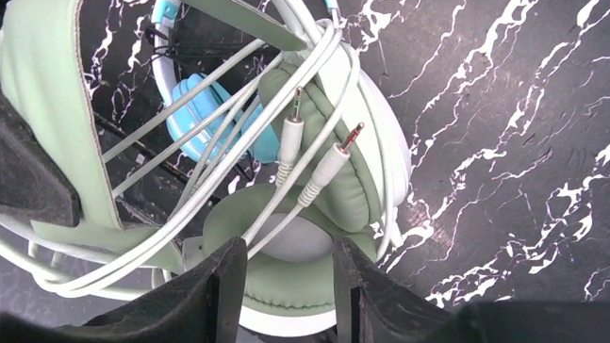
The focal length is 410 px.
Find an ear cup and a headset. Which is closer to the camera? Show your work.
Ear cup: pixel (287, 286), depth ≈ 20.7 cm
Headset: pixel (312, 99), depth ≈ 17.8 cm
Comparison: 17.8 < 20.7
Answer: headset
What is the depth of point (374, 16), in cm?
37.2
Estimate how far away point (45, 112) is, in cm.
12.2
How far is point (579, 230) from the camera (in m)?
0.392
